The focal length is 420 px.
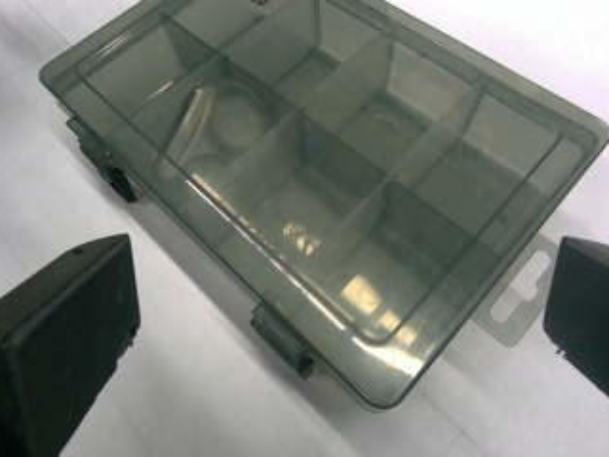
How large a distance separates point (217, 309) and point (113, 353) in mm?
102

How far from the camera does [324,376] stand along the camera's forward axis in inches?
6.56

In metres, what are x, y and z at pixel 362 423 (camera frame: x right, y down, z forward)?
(0.022, 0.075, 0.159)

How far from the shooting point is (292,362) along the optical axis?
0.466 feet

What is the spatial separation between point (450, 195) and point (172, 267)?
0.134 m

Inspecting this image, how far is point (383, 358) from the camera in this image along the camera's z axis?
0.400 ft

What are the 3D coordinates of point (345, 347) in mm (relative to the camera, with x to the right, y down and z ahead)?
(12, 36, 124)

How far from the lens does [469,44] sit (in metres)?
0.234

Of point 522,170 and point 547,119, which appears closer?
point 547,119

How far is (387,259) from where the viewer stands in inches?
7.16

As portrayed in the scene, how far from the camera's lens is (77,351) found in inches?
2.69

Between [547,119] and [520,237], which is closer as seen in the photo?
[520,237]

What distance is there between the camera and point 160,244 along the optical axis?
0.643 ft

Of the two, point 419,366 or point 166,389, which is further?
point 166,389

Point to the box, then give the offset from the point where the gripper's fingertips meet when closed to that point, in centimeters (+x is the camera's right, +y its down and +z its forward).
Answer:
[328, 172], offset (0.3, -3.3, 8.1)

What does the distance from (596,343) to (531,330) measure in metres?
0.098

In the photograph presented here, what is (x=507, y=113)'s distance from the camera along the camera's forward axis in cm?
17.5

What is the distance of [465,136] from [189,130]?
13.0 cm
